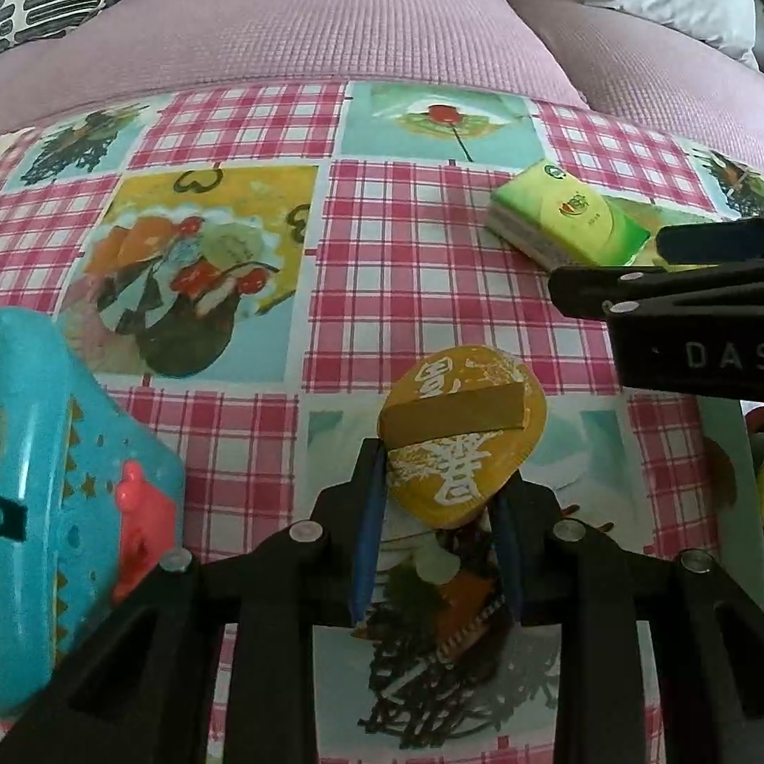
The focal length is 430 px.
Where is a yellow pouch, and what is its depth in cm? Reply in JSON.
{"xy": [465, 441], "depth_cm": 10.1}
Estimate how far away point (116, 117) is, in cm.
20.6
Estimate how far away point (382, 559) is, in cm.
11.7
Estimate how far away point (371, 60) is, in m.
0.289
